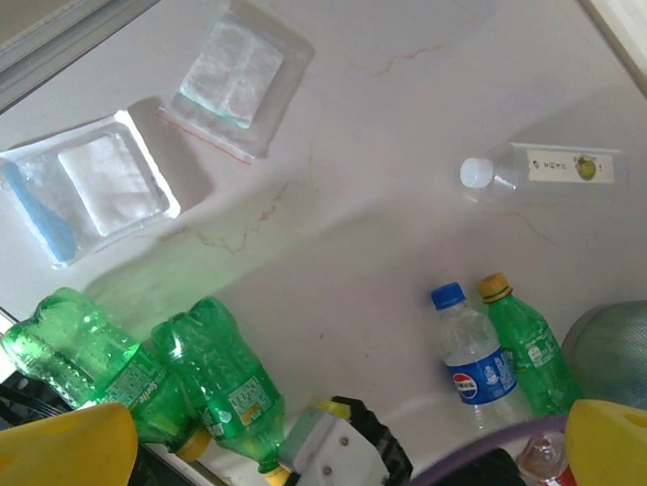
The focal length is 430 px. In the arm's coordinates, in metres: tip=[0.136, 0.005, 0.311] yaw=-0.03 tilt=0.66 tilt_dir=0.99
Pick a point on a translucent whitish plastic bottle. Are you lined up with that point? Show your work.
Translucent whitish plastic bottle: at (471, 352)
Where the gripper would land if it went straight down: (226, 342)
Offset right in the image ≈ 0.224 m
Offset up in the image ≈ -0.019 m
Image right, in the arm's axes = (cos(yaw), sin(yaw)) = (cos(-0.03), sin(-0.03)) = (1.000, -0.030)
Image up, in the arm's axes = (-sin(yaw), cos(yaw)) = (0.030, 1.000)
Move = offset right · image right + offset up · image up = 0.224 · (1.000, -0.030) + (-0.019) · (0.030, 1.000) = (0.223, -0.026) m
Goal = tip + move = (0.136, 0.005) + (0.223, -0.026) = (0.359, -0.021) m
Distance to move = √(0.223² + (-0.026)²) = 0.225 m
Lined up (within 0.02 m)? 0.225 ≥ 0.02, so no
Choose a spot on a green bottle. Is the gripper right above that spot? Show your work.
Green bottle: at (537, 363)
Where the gripper would land if it went straight down: (226, 342)
Offset right in the image ≈ 0.296 m
Offset up in the image ≈ -0.033 m
Image right, in the arm's axes = (cos(yaw), sin(yaw)) = (cos(-0.03), sin(-0.03)) = (1.000, -0.030)
Image up, in the arm's axes = (-sin(yaw), cos(yaw)) = (0.030, 1.000)
Move = offset right · image right + offset up · image up = 0.296 · (1.000, -0.030) + (-0.033) · (0.030, 1.000) = (0.295, -0.042) m
Goal = tip + move = (0.136, 0.005) + (0.295, -0.042) = (0.431, -0.037) m
Distance to move = √(0.295² + (-0.042)²) = 0.298 m
Lined up (within 0.02 m)? 0.298 ≥ 0.02, so no
